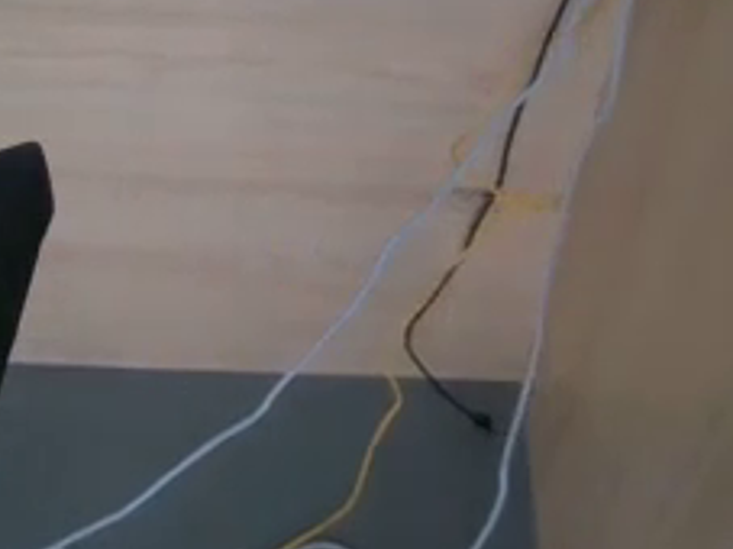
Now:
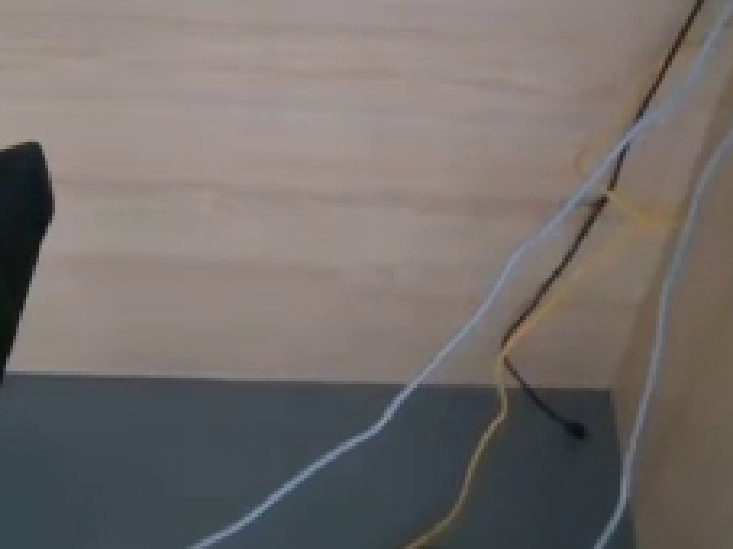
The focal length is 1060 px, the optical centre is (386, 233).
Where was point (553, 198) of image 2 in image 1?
[430, 187]
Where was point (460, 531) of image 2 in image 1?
[355, 521]
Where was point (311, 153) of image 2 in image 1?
[196, 140]
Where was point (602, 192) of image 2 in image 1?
[490, 181]
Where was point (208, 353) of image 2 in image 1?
[115, 341]
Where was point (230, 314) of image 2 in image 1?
[133, 302]
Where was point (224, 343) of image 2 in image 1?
[129, 331]
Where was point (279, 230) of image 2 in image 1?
[172, 218]
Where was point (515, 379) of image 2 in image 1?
[417, 370]
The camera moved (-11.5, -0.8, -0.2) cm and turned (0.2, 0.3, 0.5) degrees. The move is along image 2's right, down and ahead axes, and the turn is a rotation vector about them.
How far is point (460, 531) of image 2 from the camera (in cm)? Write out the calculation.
Match in image 1: (355, 521)
Lens distortion: small
With the camera's turn undone = (355, 521) rotated by (-0.2, -0.3, -0.5) degrees = (352, 525)
Parallax in x = 352 - 460 = -108 px
Pixels from centre = 352 - 386 = -34 px
Depth = (focal length * move right - pixels from centre * move ahead) / parallax = (1060 * (-11.5) - (-34) * (-0.2)) / (-108) = (-12190 - 6.8) / (-108) = -12196.8 / (-108) = 112.9 cm
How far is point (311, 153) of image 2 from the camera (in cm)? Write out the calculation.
Match in image 1: (196, 140)
Lens distortion: small
With the camera's turn undone = (196, 140) rotated by (-0.2, -0.3, -0.5) degrees = (190, 145)
Parallax in x = 190 - 311 = -121 px
Pixels from centre = 190 - 386 = -196 px
Depth = (focal length * move right - pixels from centre * move ahead) / parallax = (1060 * (-11.5) - (-196) * (-0.2)) / (-121) = (-12190 - 39.2) / (-121) = -12229.2 / (-121) = 101.1 cm
